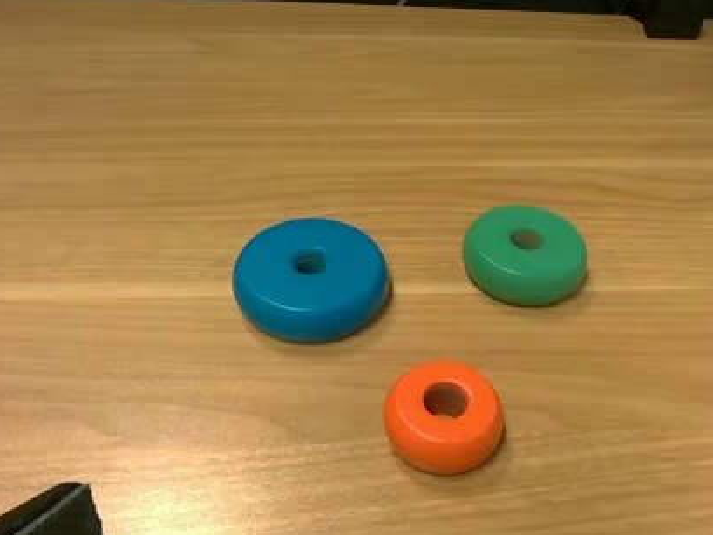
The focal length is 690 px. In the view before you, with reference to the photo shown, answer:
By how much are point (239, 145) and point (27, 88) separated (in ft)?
0.510

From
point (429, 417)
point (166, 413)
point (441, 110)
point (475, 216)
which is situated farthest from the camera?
point (441, 110)

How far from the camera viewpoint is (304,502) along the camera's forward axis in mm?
232

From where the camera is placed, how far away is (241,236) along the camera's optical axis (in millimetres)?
342

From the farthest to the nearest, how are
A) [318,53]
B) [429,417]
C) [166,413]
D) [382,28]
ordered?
[382,28] → [318,53] → [166,413] → [429,417]

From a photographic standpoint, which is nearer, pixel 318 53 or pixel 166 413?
pixel 166 413

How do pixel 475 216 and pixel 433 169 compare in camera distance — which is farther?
pixel 433 169

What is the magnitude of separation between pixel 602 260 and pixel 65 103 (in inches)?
13.19

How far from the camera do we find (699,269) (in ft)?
1.073

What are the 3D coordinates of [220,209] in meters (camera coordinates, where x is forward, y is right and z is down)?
(0.358, -0.069, -0.029)

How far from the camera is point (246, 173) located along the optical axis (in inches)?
15.13

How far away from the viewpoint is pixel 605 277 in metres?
0.321

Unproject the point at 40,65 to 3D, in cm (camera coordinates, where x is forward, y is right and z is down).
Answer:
(47.8, -21.0, -13.5)

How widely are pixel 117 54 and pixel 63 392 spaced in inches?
11.96

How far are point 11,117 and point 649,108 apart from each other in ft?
1.334

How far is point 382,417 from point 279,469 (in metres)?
0.043

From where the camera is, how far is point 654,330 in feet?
0.967

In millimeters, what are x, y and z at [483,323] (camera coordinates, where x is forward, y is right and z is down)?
(297, 56, 25)

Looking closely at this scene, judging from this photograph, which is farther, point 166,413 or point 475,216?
point 475,216

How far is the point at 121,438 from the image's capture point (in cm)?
25.2

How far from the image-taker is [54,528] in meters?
0.074

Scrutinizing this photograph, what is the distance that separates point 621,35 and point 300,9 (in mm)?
264

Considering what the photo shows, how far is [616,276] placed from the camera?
12.67 inches
